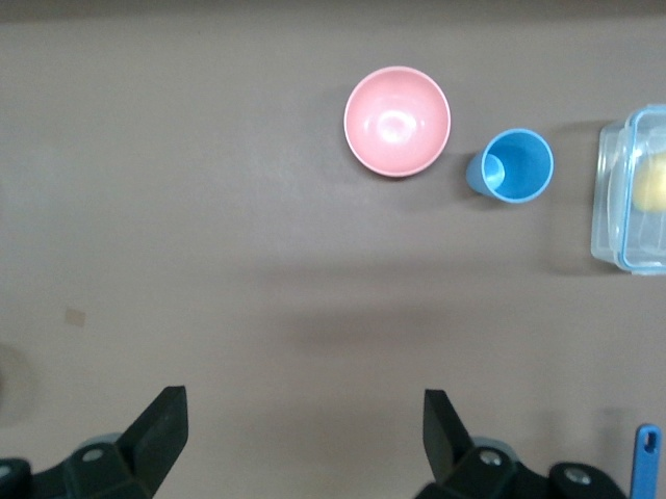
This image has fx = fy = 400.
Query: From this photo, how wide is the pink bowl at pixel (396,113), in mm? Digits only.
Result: 134
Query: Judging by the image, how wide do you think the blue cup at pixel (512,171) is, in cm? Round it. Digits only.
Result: 9
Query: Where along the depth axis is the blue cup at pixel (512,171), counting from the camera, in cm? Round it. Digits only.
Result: 54
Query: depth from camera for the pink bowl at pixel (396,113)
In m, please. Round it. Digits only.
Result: 0.55
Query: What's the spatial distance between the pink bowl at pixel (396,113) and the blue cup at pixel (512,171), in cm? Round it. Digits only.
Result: 18
